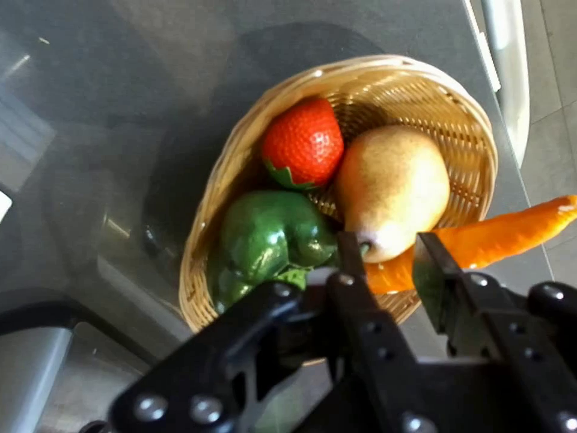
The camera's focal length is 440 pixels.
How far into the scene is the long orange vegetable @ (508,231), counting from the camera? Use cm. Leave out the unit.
19.4
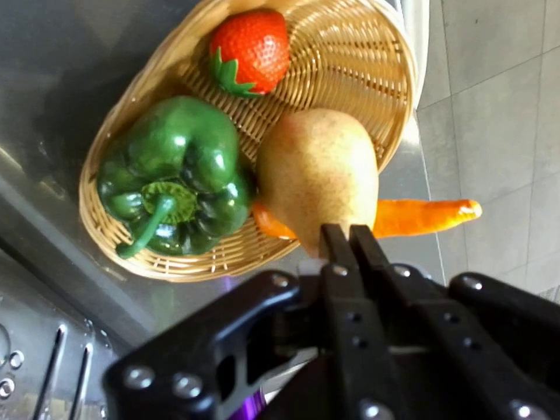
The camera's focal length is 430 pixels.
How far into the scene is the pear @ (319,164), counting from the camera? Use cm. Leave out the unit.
18.9
